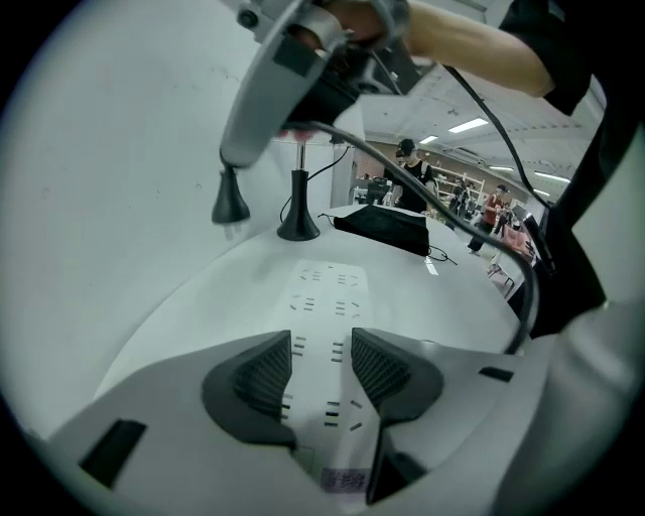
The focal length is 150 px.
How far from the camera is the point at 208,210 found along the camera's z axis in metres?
0.196

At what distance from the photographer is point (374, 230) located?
0.372m

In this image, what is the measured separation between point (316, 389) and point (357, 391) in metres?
0.029

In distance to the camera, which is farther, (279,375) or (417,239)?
(417,239)

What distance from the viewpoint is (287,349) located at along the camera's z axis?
93 mm

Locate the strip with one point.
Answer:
(328, 292)

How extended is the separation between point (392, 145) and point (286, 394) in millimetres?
5780

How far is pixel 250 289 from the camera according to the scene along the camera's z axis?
0.605 feet

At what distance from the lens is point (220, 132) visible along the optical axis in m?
0.168

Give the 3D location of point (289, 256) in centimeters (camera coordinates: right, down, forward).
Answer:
(-5.8, -0.3, 26.1)

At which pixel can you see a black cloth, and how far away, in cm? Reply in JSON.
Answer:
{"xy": [389, 227], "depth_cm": 38.8}

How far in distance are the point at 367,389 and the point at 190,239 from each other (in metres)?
0.263

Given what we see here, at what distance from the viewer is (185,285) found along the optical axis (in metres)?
0.172

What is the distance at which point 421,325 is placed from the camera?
156 mm

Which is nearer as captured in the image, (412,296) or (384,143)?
(412,296)

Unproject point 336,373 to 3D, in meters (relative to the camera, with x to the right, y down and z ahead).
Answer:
(0.010, 0.086, 0.097)

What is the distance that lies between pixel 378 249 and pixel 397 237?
7.3 centimetres

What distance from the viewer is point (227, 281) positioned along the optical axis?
19.2 centimetres

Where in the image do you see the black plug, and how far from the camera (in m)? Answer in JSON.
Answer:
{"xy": [231, 202], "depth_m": 0.088}

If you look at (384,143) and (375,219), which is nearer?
(375,219)
